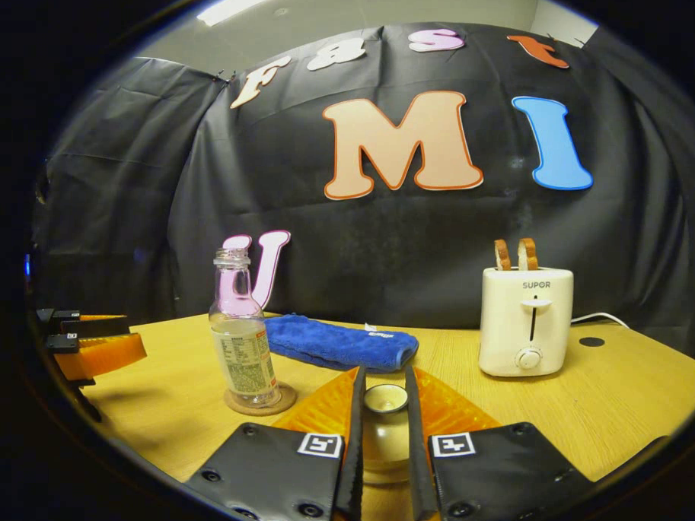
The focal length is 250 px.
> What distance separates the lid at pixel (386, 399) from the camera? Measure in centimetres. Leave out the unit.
11.1
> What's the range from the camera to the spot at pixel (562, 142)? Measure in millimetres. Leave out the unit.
345
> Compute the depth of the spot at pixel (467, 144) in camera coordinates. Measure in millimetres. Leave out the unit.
476
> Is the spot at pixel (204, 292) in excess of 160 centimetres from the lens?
no
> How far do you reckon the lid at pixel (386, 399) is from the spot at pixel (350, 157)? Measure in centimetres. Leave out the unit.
64.8
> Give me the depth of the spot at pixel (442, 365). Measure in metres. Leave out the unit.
0.342
